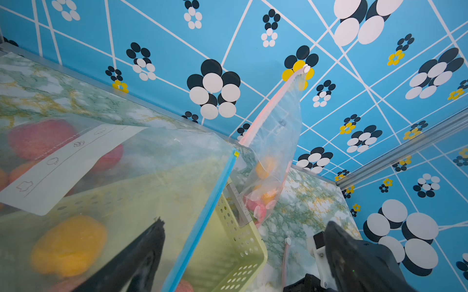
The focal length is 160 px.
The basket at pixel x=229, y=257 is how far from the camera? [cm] 34.1 cm
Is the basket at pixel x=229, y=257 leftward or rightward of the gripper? Left
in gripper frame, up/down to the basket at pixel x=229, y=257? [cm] Down: 27.5 cm
